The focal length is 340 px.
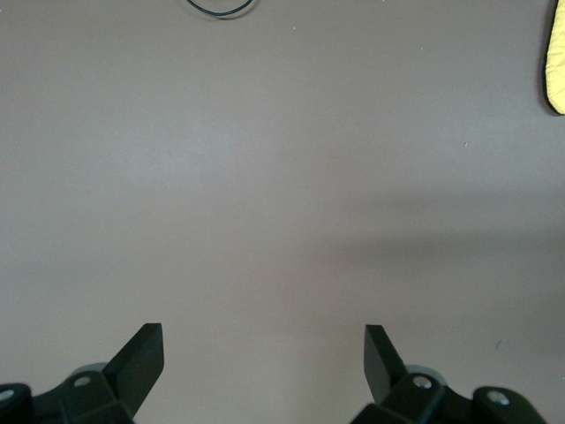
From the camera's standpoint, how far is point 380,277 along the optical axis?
0.630m

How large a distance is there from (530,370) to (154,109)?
2.782ft

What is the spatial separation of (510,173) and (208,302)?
1.954ft

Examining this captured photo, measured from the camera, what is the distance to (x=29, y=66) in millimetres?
609

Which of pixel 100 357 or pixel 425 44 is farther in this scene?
pixel 100 357

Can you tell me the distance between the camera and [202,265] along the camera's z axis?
64.1cm

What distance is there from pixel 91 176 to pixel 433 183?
0.622m

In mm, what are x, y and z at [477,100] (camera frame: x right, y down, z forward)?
(331, -199, 585)

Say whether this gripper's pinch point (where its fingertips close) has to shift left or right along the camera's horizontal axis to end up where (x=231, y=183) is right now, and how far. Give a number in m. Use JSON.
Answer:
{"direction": "left", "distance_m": 0.086}

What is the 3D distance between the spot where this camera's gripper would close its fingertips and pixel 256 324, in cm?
51.0

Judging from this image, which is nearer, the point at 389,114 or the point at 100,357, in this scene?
the point at 389,114

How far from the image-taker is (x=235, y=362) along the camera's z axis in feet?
2.176

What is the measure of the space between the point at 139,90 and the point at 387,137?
0.448 m

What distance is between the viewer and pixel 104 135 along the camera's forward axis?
618 mm

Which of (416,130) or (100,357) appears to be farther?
(100,357)

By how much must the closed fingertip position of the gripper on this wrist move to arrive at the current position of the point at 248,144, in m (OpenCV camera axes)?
(-0.055, -0.189, 0.445)

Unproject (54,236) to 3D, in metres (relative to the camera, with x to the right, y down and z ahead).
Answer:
(-0.440, 0.039, 0.646)

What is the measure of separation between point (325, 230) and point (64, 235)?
49.4cm

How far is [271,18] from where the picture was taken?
583 millimetres

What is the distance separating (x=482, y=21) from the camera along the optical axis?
1.871 feet

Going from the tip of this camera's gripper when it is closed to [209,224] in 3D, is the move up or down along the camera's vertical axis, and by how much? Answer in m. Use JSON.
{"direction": "up", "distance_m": 0.046}

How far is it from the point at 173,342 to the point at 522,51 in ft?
2.674

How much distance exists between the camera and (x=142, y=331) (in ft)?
0.473

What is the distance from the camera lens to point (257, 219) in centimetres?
62.5

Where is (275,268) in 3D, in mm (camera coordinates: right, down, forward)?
(-17, 98, 636)
